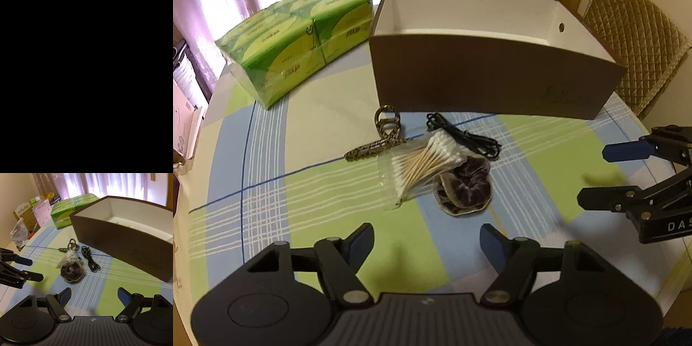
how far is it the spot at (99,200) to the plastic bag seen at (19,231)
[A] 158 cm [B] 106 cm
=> B
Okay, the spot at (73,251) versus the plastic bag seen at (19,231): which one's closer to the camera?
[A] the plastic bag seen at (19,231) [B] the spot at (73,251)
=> B
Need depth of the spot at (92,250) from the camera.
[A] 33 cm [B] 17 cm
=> A
